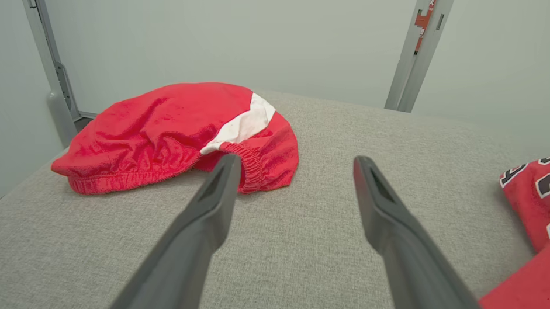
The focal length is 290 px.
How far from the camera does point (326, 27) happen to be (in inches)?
26.65

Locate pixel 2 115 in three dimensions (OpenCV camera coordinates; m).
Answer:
(-0.539, -0.077, 0.562)

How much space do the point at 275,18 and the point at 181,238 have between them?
27.89 inches

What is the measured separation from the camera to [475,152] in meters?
0.353

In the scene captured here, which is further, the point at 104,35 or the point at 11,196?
the point at 104,35

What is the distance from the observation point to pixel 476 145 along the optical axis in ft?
1.217

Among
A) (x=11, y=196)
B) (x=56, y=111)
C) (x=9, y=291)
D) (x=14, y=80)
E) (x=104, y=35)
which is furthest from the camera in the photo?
(x=104, y=35)

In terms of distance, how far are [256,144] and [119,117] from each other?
0.149 m

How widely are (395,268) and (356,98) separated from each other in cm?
73.6

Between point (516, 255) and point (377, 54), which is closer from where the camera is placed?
point (516, 255)

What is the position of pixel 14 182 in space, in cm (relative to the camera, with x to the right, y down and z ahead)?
(-55.9, 6.0, 61.3)

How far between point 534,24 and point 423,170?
0.598 meters

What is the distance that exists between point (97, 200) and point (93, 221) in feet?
0.084

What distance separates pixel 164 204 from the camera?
0.250 meters

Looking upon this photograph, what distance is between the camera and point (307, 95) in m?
0.776

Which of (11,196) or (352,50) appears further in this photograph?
(352,50)

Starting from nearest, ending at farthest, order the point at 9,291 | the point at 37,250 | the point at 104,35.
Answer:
the point at 9,291
the point at 37,250
the point at 104,35

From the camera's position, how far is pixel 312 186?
27.6 centimetres

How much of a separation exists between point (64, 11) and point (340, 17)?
72.9cm

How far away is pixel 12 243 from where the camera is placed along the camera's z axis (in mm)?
216

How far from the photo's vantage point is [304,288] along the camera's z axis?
0.198 m

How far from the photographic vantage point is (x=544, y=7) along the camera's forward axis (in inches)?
22.55

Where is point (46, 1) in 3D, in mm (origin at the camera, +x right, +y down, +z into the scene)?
(-611, -410, 750)
